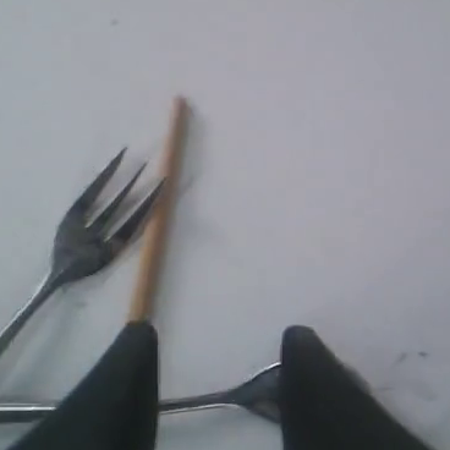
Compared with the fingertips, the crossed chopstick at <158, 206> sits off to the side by twenty-six millimetres to the left.
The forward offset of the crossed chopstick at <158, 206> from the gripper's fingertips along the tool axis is one hundred fifteen millimetres.
